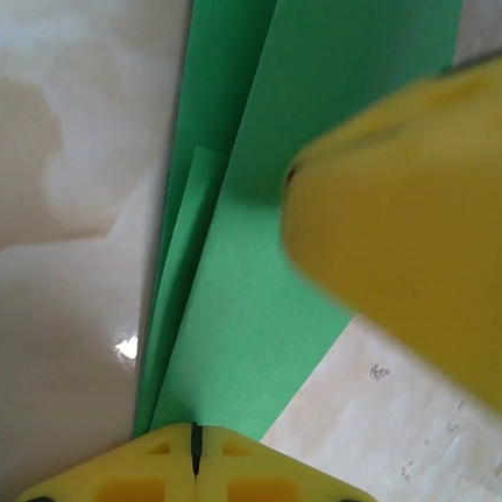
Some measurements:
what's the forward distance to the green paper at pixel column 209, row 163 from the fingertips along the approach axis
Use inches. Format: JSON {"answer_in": 0.6}
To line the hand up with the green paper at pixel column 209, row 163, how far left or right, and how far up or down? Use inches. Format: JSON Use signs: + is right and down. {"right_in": 0.1, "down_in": -2.2}
